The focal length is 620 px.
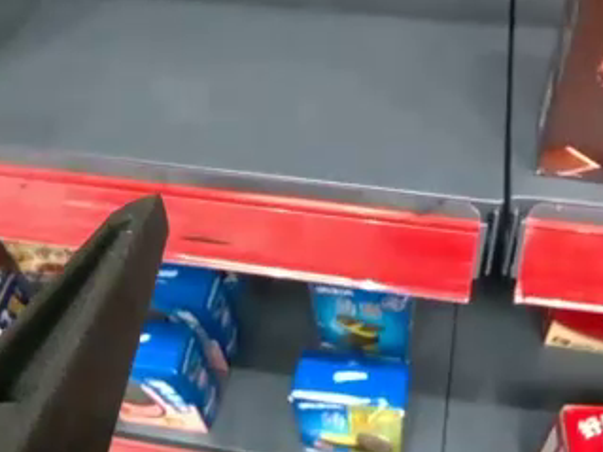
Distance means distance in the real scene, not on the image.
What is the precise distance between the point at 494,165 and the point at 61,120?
22.4cm

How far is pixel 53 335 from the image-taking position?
9.2 centimetres

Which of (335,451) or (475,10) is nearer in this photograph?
(475,10)

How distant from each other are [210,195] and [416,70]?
0.445 feet

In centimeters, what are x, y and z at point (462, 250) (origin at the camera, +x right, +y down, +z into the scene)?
(7.5, 1.1, 27.9)

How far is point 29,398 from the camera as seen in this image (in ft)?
0.26

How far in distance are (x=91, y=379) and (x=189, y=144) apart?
23.6 cm

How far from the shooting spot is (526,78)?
33.2 cm

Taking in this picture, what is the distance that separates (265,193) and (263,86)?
0.235 feet

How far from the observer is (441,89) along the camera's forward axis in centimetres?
33.3

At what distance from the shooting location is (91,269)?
102 mm

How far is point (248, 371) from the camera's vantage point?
0.64 m

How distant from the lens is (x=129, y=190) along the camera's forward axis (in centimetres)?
31.4

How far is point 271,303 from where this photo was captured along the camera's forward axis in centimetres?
69.4

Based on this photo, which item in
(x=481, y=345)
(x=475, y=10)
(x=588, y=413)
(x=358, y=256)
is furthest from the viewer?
(x=481, y=345)

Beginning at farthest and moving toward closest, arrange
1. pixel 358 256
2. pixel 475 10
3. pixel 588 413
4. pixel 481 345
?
pixel 481 345, pixel 588 413, pixel 475 10, pixel 358 256

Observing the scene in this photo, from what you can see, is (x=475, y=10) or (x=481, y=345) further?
(x=481, y=345)

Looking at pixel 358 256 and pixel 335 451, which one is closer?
pixel 358 256

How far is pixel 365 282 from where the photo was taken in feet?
1.00

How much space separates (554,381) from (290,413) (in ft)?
0.90

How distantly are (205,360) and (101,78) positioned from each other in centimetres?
30.3

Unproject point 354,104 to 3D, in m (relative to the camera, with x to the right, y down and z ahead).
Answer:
(0.030, -0.064, 0.328)

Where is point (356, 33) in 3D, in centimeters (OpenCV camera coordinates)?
(3.4, -11.5, 36.8)
